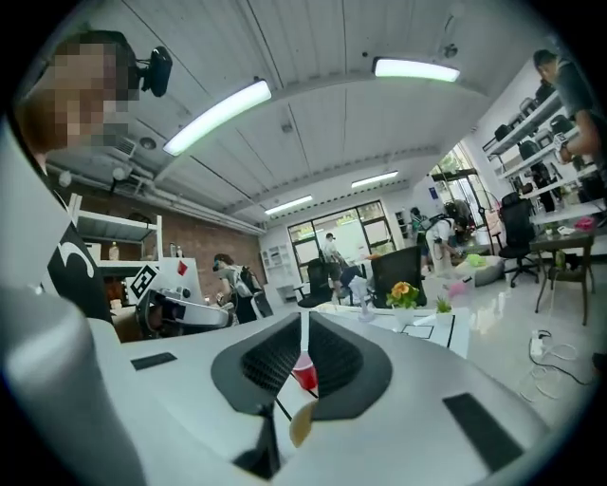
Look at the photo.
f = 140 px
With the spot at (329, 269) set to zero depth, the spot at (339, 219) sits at 1.6 m.
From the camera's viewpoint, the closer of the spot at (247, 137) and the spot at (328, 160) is the spot at (247, 137).
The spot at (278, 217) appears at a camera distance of 4.5 m.
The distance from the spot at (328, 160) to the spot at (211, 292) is 3.4 m.
